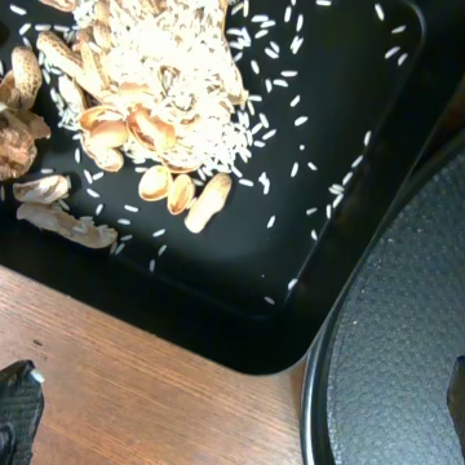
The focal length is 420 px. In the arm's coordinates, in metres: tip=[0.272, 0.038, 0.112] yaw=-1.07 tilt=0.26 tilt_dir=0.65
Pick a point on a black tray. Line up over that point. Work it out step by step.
Black tray: pixel (229, 266)
Where the gripper would land: (256, 253)
Offset right in the image ≈ -0.014 m
Offset up in the image ≈ -0.007 m
Image right, in the arm's axes = (cos(yaw), sin(yaw)) = (cos(-1.07), sin(-1.07)) = (0.480, -0.877)
Image up, in the arm's axes = (-sin(yaw), cos(yaw)) = (0.877, 0.480)
Move = offset right * image right + offset up * image up = -0.014 * (0.480, -0.877) + (-0.007) * (0.877, 0.480) = (-0.013, 0.009) m
New position = tip + move = (0.272, 0.038) + (-0.013, 0.009) = (0.259, 0.047) m
Length of the move = sqrt((-0.013)^2 + 0.009^2) = 0.016 m
Lined up already (within 0.02 m)? 0.016 < 0.02, so yes
